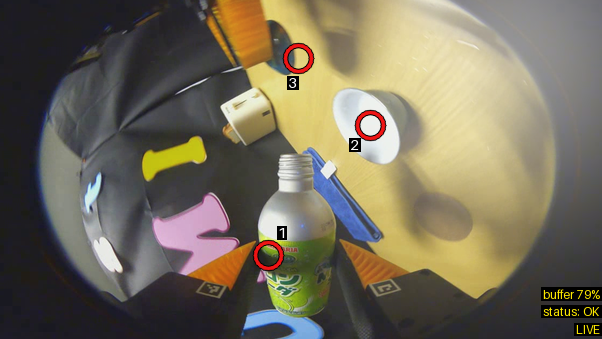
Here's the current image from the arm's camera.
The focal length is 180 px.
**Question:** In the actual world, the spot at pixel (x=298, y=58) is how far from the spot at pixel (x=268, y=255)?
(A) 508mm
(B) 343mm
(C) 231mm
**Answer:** C

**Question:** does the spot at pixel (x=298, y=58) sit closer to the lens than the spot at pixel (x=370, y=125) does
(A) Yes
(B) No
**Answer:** B

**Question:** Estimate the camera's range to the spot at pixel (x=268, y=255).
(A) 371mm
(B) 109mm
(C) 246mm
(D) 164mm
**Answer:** B

